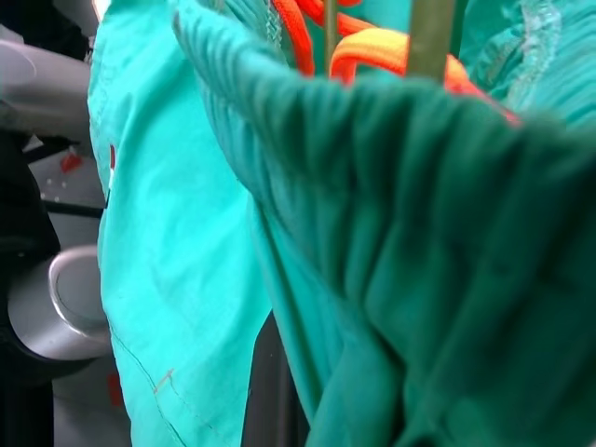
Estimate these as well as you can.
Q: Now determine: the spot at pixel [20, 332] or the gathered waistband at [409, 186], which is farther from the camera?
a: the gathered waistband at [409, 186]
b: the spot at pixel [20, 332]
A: b
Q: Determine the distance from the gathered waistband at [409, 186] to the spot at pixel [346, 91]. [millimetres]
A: 20 mm
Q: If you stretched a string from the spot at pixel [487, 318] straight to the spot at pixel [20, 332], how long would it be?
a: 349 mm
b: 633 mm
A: a
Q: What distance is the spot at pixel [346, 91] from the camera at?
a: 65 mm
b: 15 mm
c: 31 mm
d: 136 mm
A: a
